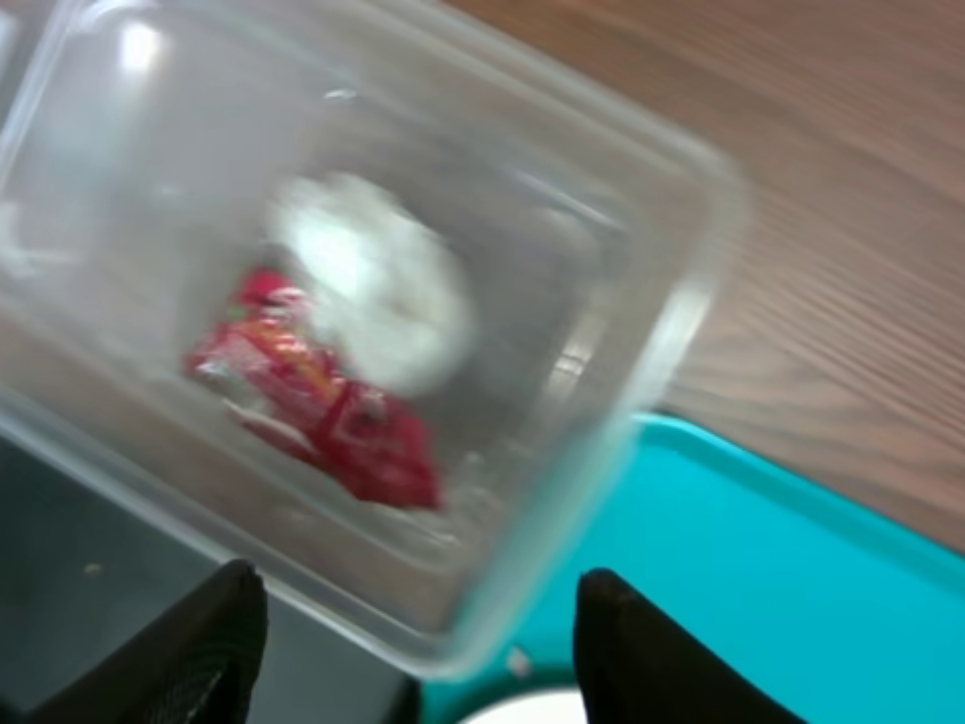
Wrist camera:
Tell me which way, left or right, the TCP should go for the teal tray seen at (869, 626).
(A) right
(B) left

(A)

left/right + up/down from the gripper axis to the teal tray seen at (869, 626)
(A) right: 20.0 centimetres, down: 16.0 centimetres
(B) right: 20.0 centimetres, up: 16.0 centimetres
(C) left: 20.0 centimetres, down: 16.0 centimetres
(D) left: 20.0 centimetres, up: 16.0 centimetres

(A)

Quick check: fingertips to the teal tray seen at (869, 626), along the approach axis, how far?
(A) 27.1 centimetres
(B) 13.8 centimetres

(B)

